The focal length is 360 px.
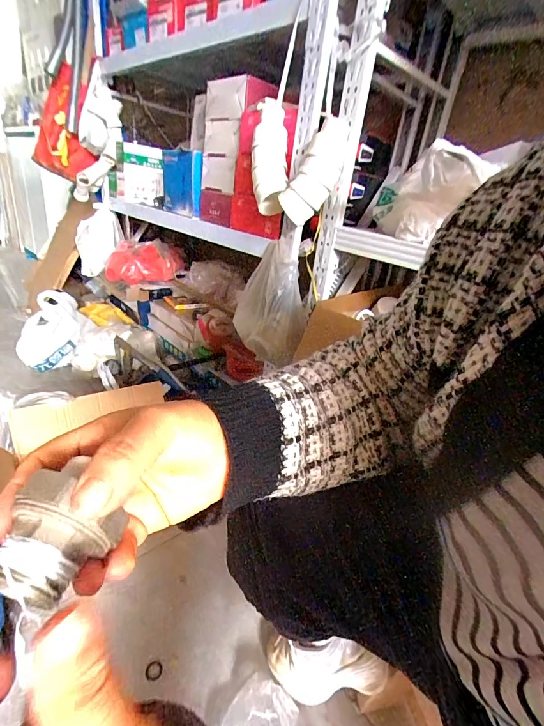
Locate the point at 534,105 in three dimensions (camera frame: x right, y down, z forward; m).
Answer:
(0.678, -0.663, 0.920)

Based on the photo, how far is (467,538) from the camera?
0.200 meters

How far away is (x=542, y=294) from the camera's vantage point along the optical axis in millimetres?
175

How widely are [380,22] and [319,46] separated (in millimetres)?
126

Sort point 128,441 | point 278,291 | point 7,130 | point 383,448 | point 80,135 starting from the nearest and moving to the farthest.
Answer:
point 128,441
point 383,448
point 278,291
point 80,135
point 7,130

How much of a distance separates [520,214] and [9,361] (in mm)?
1452

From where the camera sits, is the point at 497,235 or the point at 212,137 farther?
the point at 212,137

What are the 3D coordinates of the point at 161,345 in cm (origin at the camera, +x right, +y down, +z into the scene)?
(-41.5, -6.6, 133.4)

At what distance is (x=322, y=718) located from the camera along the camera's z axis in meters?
0.547

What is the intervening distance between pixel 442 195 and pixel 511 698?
0.674 meters

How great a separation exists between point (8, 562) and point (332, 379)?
0.760 ft

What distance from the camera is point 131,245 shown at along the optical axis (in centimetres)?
149.8

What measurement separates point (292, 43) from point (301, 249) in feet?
1.442

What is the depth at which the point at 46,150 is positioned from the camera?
1.271 metres

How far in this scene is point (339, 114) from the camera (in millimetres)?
755

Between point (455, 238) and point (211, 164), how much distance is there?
39.73 inches

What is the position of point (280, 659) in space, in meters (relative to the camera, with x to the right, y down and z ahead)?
(0.014, 0.480, 0.578)

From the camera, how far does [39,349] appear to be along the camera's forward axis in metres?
1.304

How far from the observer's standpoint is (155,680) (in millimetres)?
560

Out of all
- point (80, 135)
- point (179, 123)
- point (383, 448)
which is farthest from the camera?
point (179, 123)

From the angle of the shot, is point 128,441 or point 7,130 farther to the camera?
point 7,130

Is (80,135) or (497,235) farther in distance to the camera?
(80,135)

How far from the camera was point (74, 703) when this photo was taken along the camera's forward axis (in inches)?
4.25
